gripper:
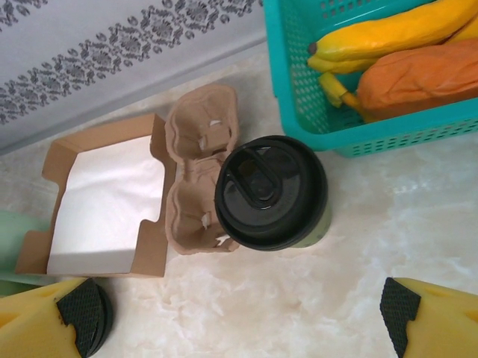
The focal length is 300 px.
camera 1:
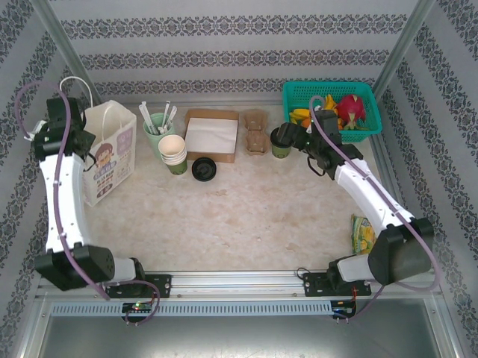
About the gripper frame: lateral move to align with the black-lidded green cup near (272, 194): right 0.9 inches
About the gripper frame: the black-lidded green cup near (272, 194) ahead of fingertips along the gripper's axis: 4.4 inches
